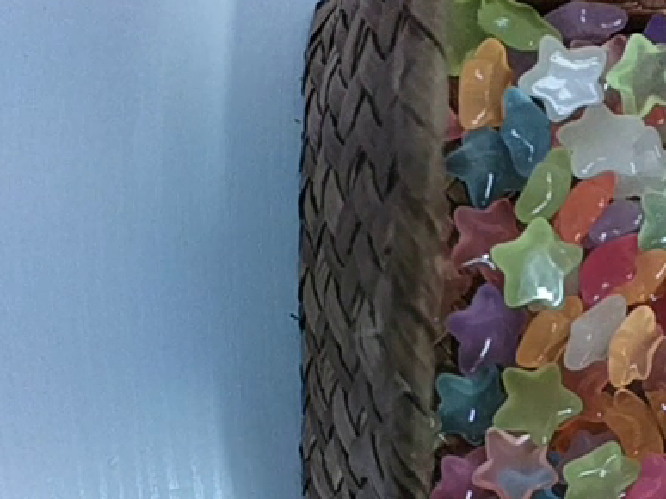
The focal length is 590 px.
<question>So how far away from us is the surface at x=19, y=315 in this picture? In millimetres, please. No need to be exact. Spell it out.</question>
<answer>One hundred eighteen millimetres</answer>
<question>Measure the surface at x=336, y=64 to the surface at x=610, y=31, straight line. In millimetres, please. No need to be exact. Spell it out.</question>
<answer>Seventy-one millimetres</answer>
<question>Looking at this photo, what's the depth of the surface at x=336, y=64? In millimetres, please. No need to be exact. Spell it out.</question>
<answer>Ninety-seven millimetres</answer>
